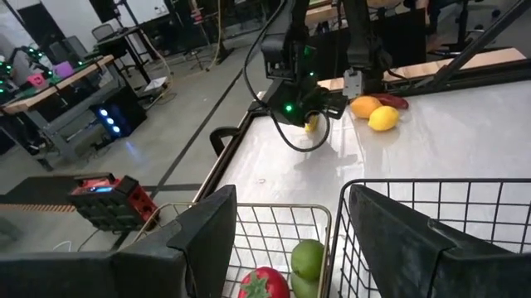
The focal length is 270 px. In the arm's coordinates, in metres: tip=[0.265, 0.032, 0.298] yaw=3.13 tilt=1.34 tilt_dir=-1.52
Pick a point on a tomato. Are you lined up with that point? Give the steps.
Tomato: at (264, 284)
Where the gripper would land if lowered straight down: below the image
Error right in the image ≈ -0.082 m
Error up in the image ≈ 0.109 m
Image right, in the arm's axes = (cos(yaw), sin(yaw)) = (cos(3.13), sin(3.13)) = (-1.000, 0.012)
Image up, in the arm's axes = (-sin(yaw), cos(yaw)) = (-0.012, -1.000)
Move = error right × image right + error up × image up = -0.082 × (-1.000, 0.012) + 0.109 × (-0.012, -1.000) = (0.081, -0.110) m
Target = tip + move = (0.265, 0.032) + (0.081, -0.110) = (0.346, -0.078) m
Distance to move = √(0.081² + (-0.110)²) = 0.137 m
Lined up (within 0.02 m)? 0.137 ≥ 0.02, so no
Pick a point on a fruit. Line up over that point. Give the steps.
Fruit: at (307, 255)
Where the gripper would land if lowered straight down: below the image
Error right in the image ≈ -0.022 m
Error up in the image ≈ 0.132 m
Image right, in the arm's axes = (cos(yaw), sin(yaw)) = (cos(3.13), sin(3.13)) = (-1.000, 0.012)
Image up, in the arm's axes = (-sin(yaw), cos(yaw)) = (-0.012, -1.000)
Move = error right × image right + error up × image up = -0.022 × (-1.000, 0.012) + 0.132 × (-0.012, -1.000) = (0.020, -0.132) m
Target = tip + move = (0.265, 0.032) + (0.020, -0.132) = (0.285, -0.100) m
Distance to move = √(0.020² + (-0.132)²) = 0.134 m
Lined up already (within 0.02 m)? 0.134 ≥ 0.02, so no
